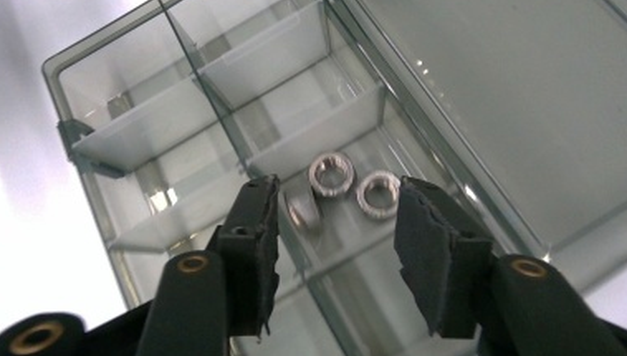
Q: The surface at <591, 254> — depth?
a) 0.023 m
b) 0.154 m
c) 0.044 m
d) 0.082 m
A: b) 0.154 m
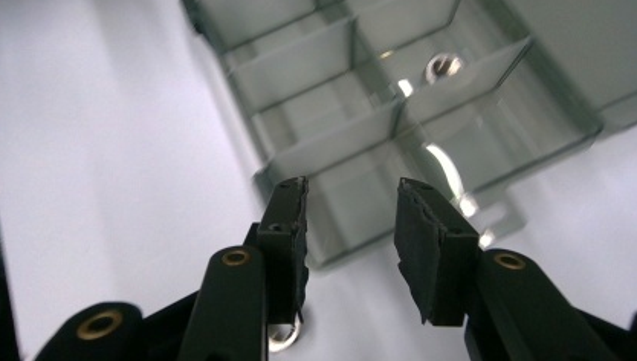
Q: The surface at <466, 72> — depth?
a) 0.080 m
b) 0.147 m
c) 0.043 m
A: b) 0.147 m
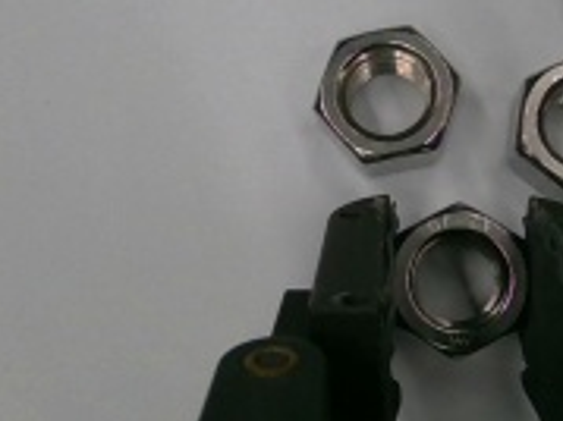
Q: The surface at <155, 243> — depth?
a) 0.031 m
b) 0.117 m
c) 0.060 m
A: b) 0.117 m
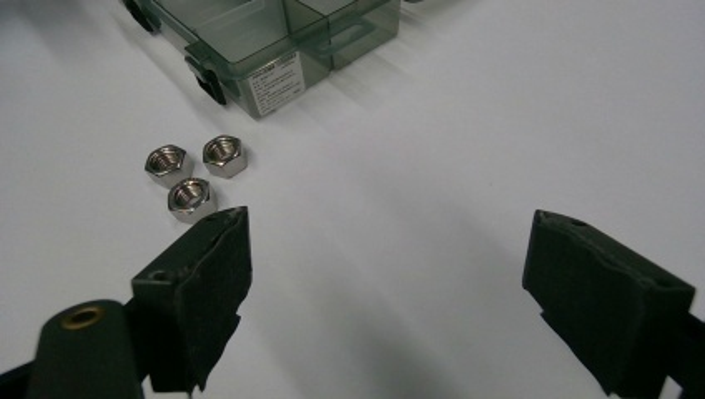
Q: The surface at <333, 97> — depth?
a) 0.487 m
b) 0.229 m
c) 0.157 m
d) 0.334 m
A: b) 0.229 m
